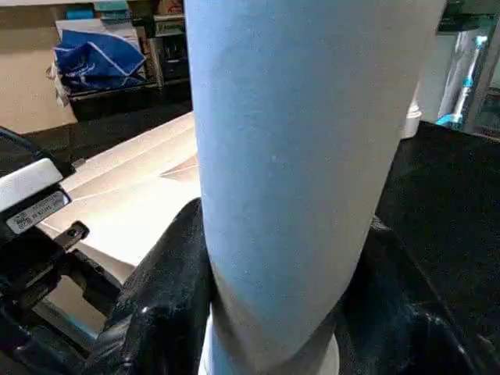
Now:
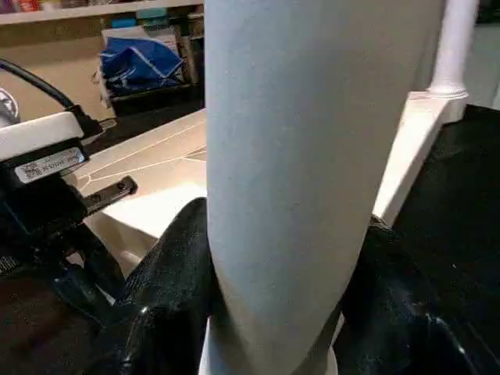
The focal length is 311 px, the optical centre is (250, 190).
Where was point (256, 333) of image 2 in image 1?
moved
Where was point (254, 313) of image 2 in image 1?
moved
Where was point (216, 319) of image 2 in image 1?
on the gripper
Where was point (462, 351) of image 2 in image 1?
on the gripper
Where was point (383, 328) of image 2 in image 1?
on the gripper
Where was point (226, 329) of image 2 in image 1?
on the gripper
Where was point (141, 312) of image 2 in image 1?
on the gripper
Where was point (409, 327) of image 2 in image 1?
on the gripper
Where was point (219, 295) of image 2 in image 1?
on the gripper
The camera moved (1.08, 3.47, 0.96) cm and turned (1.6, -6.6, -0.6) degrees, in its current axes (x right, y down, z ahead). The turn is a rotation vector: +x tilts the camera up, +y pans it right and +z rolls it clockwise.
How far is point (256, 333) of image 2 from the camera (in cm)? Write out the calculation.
In image 1: it moved, so can't triangulate
Estimated depth ≈ 7.1 cm
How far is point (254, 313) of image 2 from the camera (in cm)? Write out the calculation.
In image 1: it moved, so can't triangulate
Estimated depth ≈ 6.9 cm
